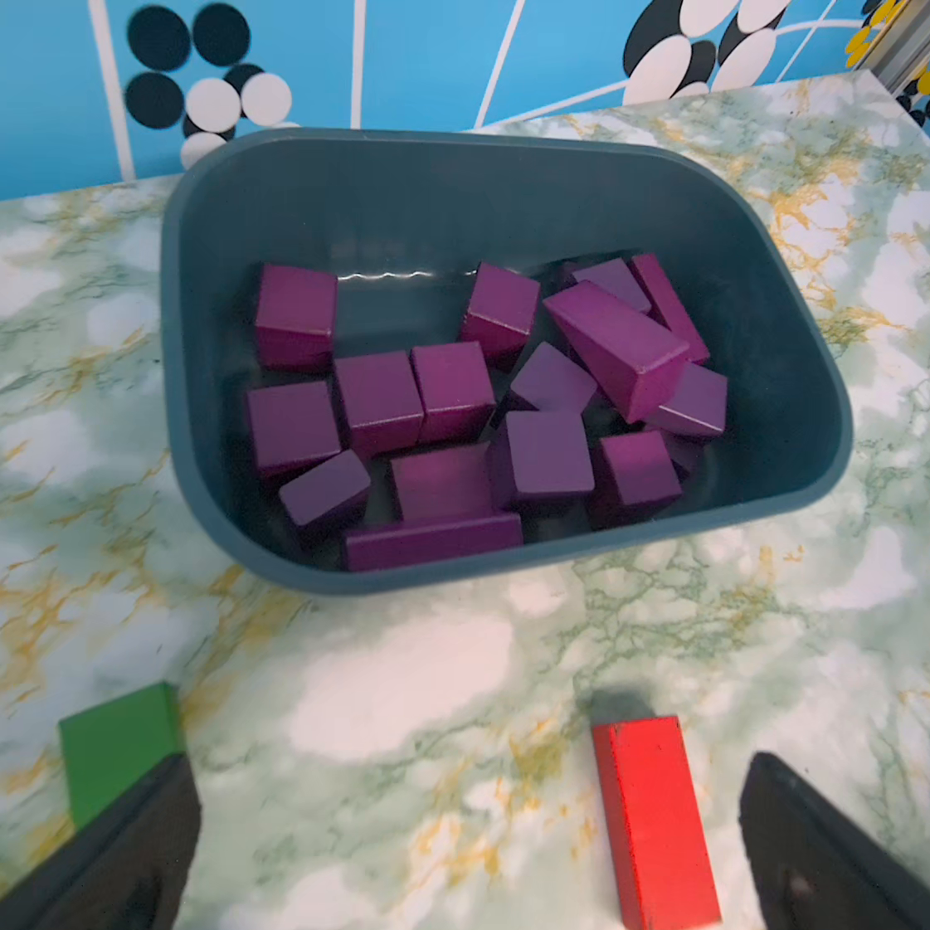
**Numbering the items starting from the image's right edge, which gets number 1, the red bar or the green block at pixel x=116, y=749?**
The red bar.

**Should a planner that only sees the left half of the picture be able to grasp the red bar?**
No.

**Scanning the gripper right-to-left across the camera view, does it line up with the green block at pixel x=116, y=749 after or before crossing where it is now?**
After.

